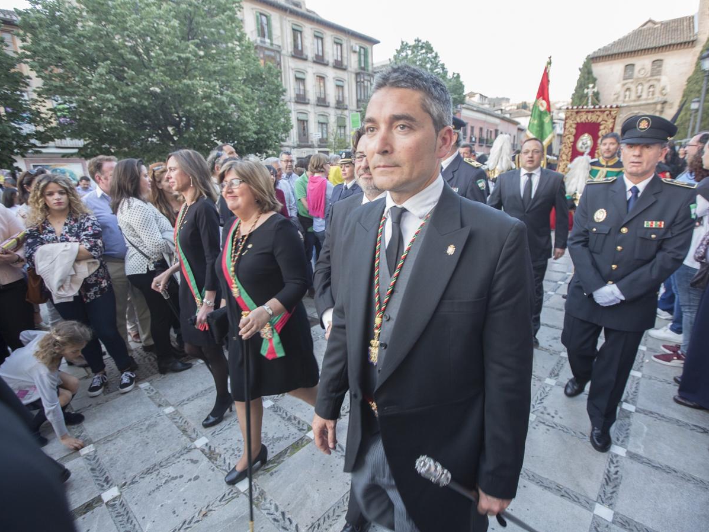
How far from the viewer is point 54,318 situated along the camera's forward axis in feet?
14.6

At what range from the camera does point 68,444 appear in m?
2.91

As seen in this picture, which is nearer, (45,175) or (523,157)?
(45,175)

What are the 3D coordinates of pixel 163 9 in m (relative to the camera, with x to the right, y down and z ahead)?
(-7.60, -10.26, 14.54)

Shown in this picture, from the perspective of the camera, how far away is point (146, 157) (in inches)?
640

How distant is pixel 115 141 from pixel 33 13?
16.0ft

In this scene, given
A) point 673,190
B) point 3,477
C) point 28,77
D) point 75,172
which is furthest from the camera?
point 75,172

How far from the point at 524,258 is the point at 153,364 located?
444 cm

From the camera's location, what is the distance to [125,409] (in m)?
3.47

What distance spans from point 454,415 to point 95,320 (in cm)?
379

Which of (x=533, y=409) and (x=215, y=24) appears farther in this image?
(x=215, y=24)

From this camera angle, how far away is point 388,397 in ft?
4.34

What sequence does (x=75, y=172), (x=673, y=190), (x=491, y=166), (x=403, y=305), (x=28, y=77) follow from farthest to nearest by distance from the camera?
(x=75, y=172), (x=28, y=77), (x=491, y=166), (x=673, y=190), (x=403, y=305)

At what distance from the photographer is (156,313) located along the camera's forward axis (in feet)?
13.2

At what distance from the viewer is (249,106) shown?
1691 centimetres

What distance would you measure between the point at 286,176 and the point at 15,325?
5.60 meters

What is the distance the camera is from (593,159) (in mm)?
10088

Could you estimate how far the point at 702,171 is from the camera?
438cm

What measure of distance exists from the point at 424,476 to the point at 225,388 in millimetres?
2364

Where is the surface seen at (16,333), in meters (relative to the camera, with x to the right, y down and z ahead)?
(-3.33, 0.67, 3.63)

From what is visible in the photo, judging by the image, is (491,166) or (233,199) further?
(491,166)

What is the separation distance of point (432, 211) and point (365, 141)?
1.24ft

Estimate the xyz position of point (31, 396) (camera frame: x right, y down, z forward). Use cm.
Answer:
(-271, 109, 308)
